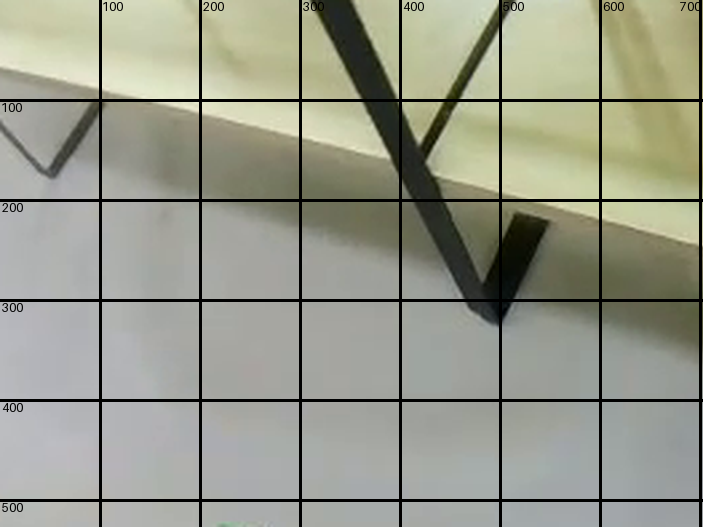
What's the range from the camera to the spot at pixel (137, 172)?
753 millimeters.
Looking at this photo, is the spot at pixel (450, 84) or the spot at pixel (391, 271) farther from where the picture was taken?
The spot at pixel (391, 271).
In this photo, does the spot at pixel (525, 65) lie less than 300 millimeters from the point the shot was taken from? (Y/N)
N.
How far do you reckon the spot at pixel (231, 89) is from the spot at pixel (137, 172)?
245 millimeters.
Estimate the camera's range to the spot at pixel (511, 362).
569 millimeters.
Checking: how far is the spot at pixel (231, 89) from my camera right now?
532 millimeters.
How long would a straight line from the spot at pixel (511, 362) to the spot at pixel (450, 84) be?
180 millimeters.
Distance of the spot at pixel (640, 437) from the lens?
520 millimeters.
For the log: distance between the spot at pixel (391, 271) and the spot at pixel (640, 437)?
196 millimeters.
